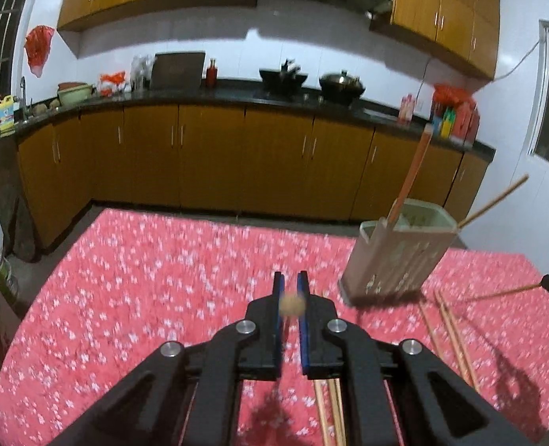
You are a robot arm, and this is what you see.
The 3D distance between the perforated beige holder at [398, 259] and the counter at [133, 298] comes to 34.6 cm.
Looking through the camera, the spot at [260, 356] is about 6.8 cm away.
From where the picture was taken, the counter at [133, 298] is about 27.6 cm away.
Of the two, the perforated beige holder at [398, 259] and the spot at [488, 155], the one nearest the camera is the perforated beige holder at [398, 259].
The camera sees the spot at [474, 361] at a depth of 22.4 cm.
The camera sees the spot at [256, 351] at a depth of 7.0 cm.
